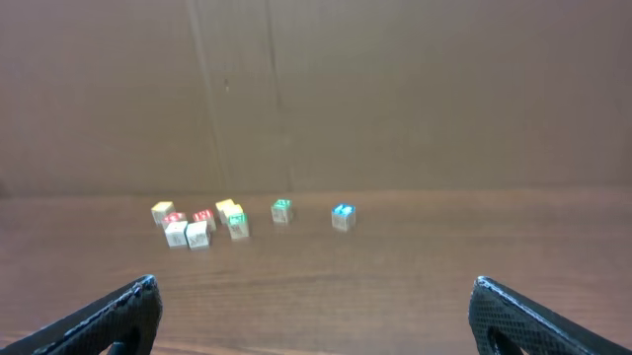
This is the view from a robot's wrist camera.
1. How far in front of the end effector tip, along its axis, is the cube seen at column 343, row 212? Answer in a sentence.
Ignoring sideways offset, the cube seen at column 343, row 212 is ahead of the fingertips along the approach axis by 37.4 centimetres.
2. Is the target, the cube seen at column 343, row 212, left or right of where the fingers are? Answer in a sentence.
With the gripper as reference, the cube seen at column 343, row 212 sits to the right.
